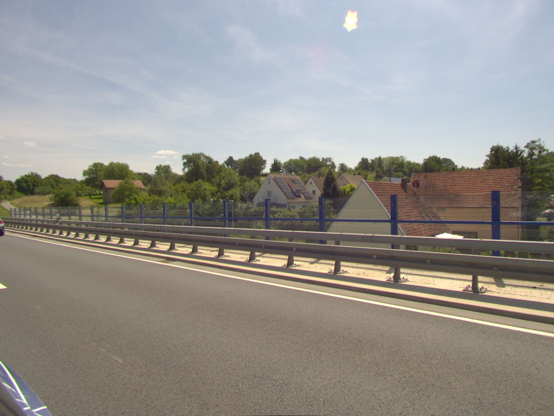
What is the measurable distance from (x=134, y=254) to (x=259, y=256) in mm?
4918

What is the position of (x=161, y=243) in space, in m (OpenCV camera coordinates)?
(-4.59, 1.35, 13.83)

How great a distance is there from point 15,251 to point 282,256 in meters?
10.8

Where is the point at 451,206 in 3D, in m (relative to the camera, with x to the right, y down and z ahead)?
(25.84, -0.22, 50.63)

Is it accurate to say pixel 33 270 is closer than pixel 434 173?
Yes

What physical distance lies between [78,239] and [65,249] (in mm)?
3982

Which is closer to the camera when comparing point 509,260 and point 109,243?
point 509,260

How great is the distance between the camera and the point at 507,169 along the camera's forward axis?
162 feet

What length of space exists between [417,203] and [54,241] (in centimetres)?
3623

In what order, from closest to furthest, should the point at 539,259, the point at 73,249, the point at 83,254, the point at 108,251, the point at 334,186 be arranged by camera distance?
1. the point at 539,259
2. the point at 83,254
3. the point at 108,251
4. the point at 73,249
5. the point at 334,186

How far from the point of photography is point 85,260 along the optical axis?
34.1ft

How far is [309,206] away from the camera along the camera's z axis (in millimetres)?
69163

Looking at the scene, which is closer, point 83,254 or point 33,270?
point 33,270

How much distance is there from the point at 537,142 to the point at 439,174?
30.0 meters

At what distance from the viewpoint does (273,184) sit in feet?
215

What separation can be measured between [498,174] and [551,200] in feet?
101

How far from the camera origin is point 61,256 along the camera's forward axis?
38.9 ft

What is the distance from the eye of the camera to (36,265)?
971 centimetres

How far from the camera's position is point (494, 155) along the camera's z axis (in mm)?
59730

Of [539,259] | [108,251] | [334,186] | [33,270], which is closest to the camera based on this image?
[539,259]

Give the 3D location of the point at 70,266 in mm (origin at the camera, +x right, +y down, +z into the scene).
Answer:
(-5537, 1526, 9402)

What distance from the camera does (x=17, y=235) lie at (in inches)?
885

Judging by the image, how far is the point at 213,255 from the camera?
10.1 meters
